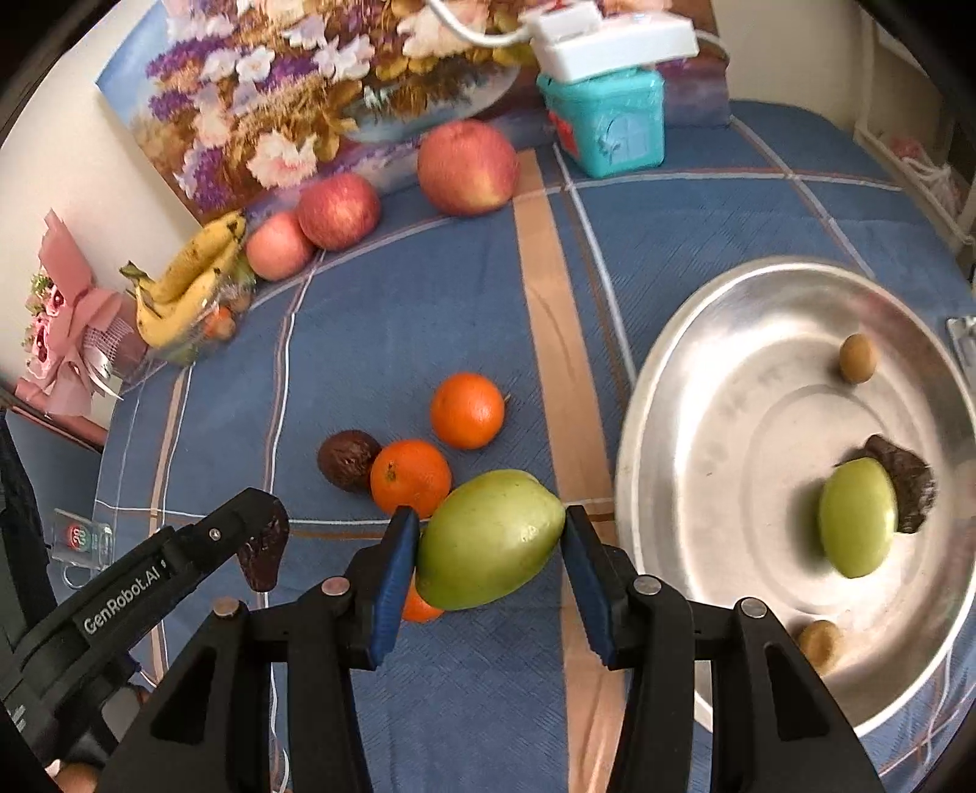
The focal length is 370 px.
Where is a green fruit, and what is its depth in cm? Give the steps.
Pixel: (496, 529)
Opposite edges: (440, 505), (527, 581)
Span in the image = √((527 − 440)² + (581 − 505)²) = 116 px
True span ≈ 3.2 cm
Depth = focal length × true span / span in the image = 370 × 3.2 / 116 = 10.2 cm
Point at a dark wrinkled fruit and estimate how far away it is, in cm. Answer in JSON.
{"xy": [347, 455], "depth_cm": 17.7}
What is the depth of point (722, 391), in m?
0.150
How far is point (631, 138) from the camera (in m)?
0.195
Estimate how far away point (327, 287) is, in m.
0.276
